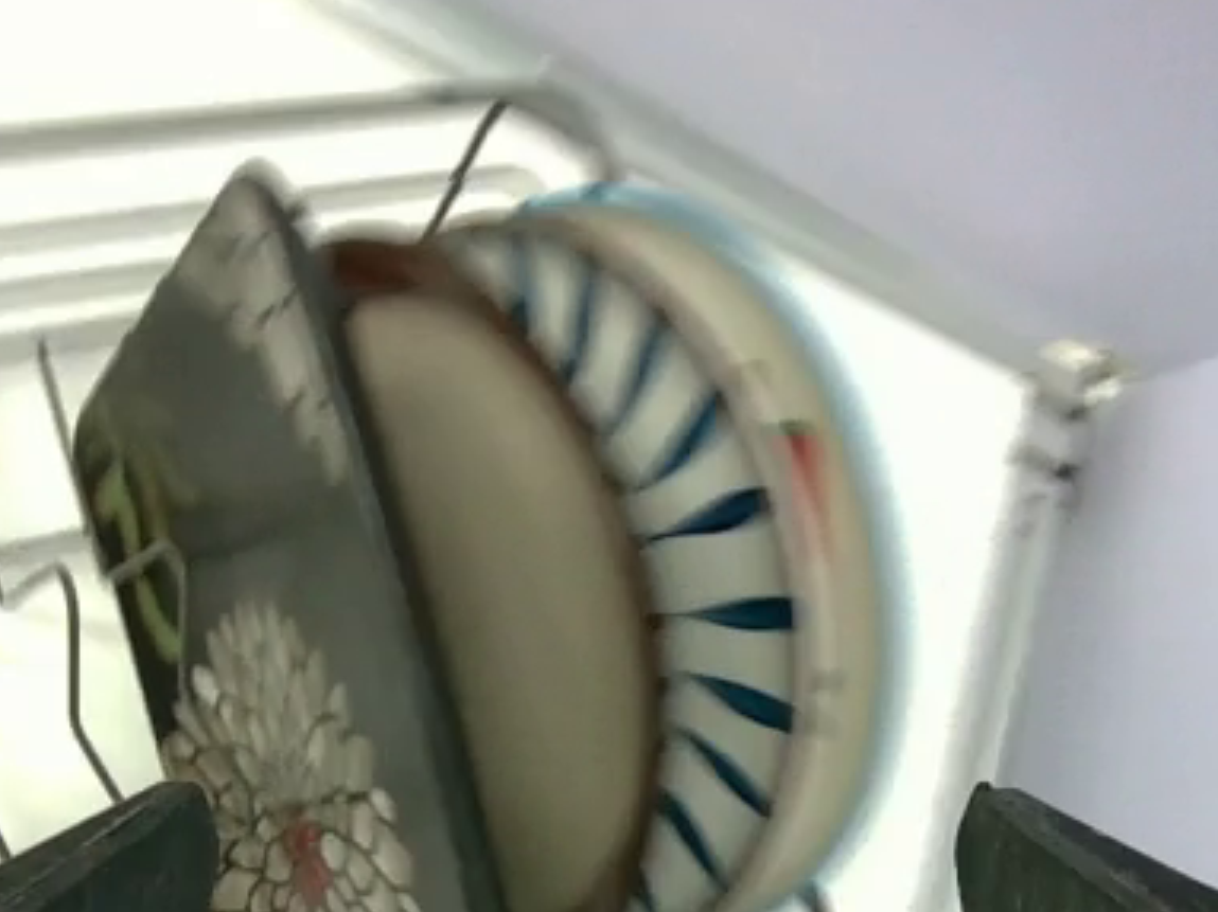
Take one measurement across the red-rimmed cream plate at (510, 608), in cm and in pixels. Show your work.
Real span ≈ 15.0 cm
Opposite edges: (440, 253), (618, 896)
Span in the image = √((618 - 440)² + (896 - 253)²) = 667 px
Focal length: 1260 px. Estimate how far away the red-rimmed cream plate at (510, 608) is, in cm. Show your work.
Distance = focal length · real span / span in the image = 1260 · 15.0 / 667 = 28.3 cm
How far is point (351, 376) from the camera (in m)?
0.231
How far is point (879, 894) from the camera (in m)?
0.503
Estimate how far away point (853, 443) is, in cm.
27.1
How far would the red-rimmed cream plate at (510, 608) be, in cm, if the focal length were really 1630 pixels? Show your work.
Distance = focal length · real span / span in the image = 1630 · 15.0 / 667 = 36.7 cm
